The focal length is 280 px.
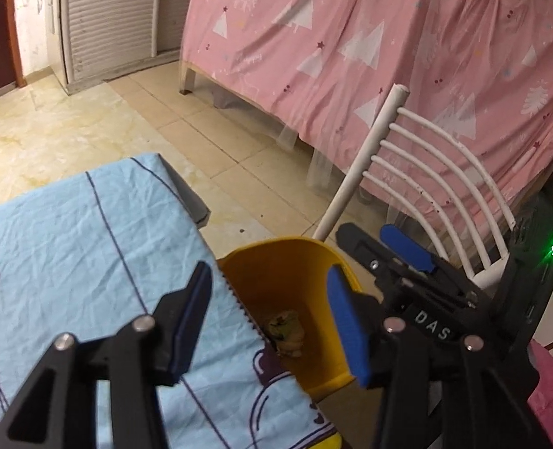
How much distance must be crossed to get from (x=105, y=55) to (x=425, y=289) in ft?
7.397

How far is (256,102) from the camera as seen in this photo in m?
1.359

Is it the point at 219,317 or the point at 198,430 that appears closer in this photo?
the point at 198,430

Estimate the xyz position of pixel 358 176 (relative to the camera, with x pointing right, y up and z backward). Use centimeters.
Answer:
(15.9, 9.2, -52.5)

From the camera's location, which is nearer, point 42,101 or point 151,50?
point 42,101

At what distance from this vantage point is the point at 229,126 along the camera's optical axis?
1.598 meters

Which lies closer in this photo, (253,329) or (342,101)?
(253,329)

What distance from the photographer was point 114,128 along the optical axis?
1366 millimetres

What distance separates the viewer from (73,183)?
244 mm

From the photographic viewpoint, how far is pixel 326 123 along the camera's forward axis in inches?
46.90

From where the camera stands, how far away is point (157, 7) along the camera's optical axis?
1.479 metres

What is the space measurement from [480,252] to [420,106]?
87.4 centimetres

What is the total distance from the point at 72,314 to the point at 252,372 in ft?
0.500

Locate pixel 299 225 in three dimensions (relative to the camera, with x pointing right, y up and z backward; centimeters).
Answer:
(10.3, -0.6, -128.0)

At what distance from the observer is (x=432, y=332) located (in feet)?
0.406

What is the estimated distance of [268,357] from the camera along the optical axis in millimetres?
207

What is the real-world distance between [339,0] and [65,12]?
1631 mm

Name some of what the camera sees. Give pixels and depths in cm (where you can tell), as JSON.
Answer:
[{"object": "yellow bin", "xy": [279, 276], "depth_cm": 47.1}, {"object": "blue tablecloth", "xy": [82, 245], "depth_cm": 21.3}, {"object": "white slatted chair", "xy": [438, 172]}, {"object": "pink curtain", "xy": [355, 31], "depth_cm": 96.4}]
